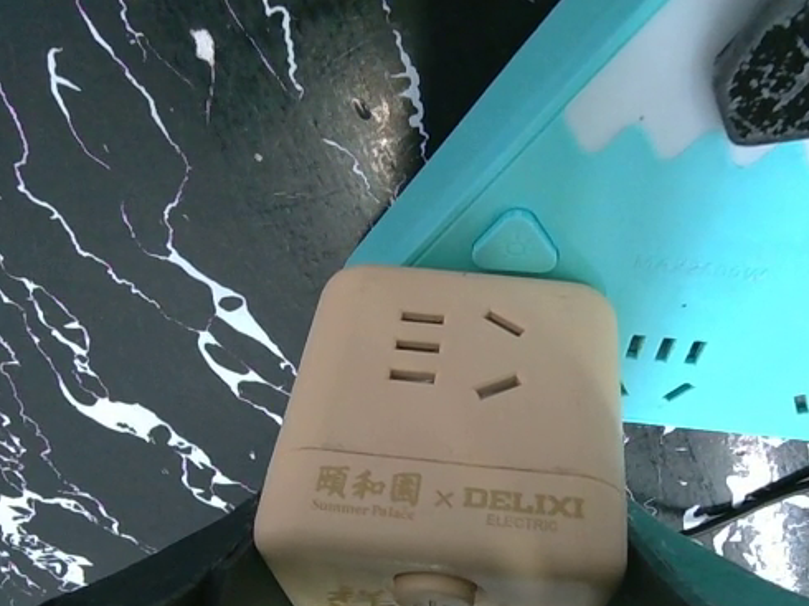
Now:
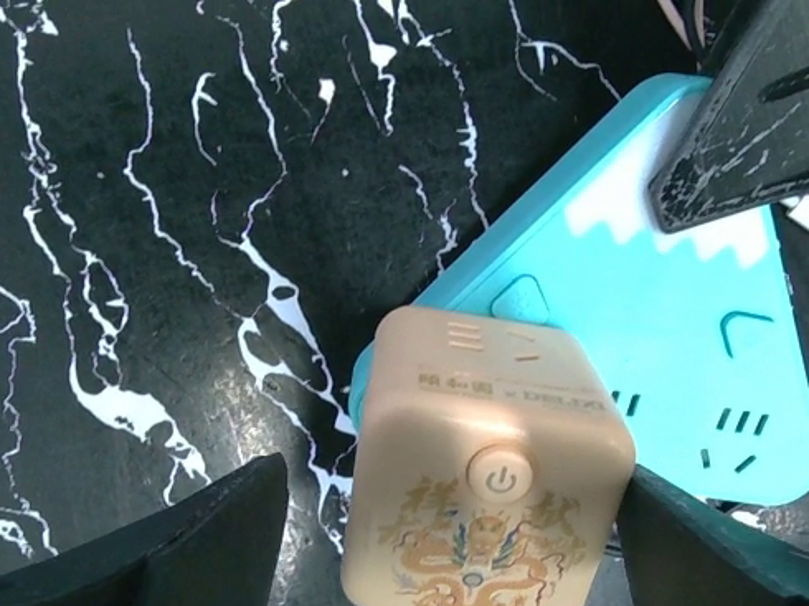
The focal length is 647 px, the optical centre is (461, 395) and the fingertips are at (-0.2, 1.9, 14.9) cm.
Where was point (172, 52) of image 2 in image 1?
[2, 26]
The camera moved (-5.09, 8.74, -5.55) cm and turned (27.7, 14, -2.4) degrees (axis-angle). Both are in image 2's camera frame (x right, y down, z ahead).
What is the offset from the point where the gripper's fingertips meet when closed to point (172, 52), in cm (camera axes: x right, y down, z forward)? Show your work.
Match in image 1: (2, 26)
Lens distortion: small
Without the rotation = (2, 26) rotated by (-27.7, -14, 2.4) degrees = (-170, 315)
Disparity in x = -170 - 172 = -342 px
Pixels from centre = -170 - 461 = -631 px
Depth = (focal length × move right - pixels from centre × move ahead) / disparity = (647 × (-5.09) - (-631) × (-5.55)) / (-342) = (-3293.23 - 3502.05) / (-342) = -6795.28 / (-342) = 19.9 cm
Right of the camera ≈ -9.0 cm
Down from the camera ≈ -10.7 cm
From the fingertips = (right, down, depth) - fingertips = (-9.0, -10.7, 19.9) - (-0.2, 1.9, 14.9) = (-8.8, -12.6, 5.0) cm
Would closing now pinch that exact spot? no
